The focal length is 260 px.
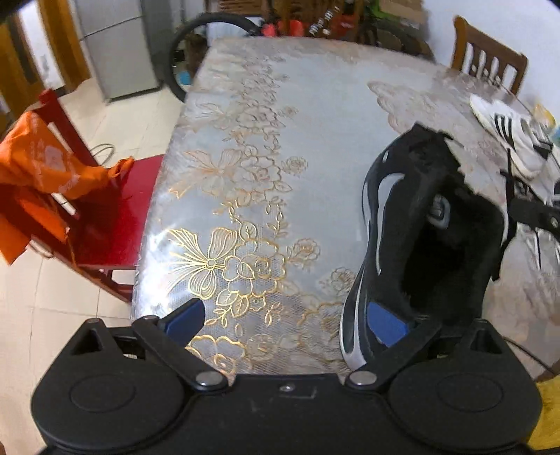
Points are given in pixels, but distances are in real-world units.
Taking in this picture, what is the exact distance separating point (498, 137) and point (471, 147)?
129 mm

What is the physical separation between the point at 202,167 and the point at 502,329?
421mm

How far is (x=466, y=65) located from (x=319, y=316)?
98.1cm

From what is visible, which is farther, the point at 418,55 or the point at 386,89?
the point at 418,55

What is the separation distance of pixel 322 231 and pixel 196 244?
5.07 inches

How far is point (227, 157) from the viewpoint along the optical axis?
0.309 m

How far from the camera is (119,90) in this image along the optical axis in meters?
1.526

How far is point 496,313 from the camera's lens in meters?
0.230

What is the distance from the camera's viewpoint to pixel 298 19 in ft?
3.575

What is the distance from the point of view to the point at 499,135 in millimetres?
383

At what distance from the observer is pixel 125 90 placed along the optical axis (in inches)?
60.65

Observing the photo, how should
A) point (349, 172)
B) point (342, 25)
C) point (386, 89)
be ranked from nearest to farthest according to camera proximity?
point (349, 172) < point (386, 89) < point (342, 25)

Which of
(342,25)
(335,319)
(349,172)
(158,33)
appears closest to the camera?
(335,319)

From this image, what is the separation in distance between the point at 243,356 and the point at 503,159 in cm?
56.8

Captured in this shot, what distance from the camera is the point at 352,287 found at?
0.729 feet

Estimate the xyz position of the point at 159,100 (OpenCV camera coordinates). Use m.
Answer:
(-0.946, -1.035, 1.563)

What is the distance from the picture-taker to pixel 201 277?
0.236 metres

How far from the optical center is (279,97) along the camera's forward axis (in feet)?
1.249

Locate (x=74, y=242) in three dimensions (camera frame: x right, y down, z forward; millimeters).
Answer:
(-623, 6, 577)

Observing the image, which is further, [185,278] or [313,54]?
[313,54]

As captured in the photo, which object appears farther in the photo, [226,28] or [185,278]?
[226,28]

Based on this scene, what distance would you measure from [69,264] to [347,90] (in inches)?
33.03

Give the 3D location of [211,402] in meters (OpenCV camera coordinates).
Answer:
(-0.018, 0.038, 0.051)
